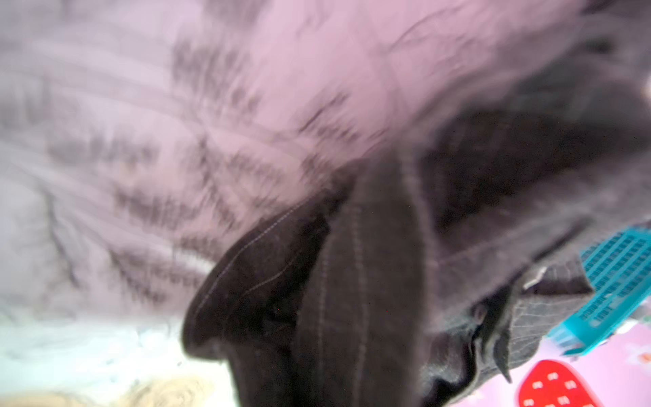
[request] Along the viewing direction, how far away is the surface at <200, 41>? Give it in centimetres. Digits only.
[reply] 4.4
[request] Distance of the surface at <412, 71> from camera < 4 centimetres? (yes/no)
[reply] No.
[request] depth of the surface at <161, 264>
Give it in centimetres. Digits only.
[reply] 6.2
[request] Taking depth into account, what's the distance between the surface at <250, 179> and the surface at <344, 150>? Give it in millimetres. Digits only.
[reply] 31
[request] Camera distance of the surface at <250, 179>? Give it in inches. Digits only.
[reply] 2.4
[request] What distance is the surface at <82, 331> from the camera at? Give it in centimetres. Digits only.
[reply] 6.0
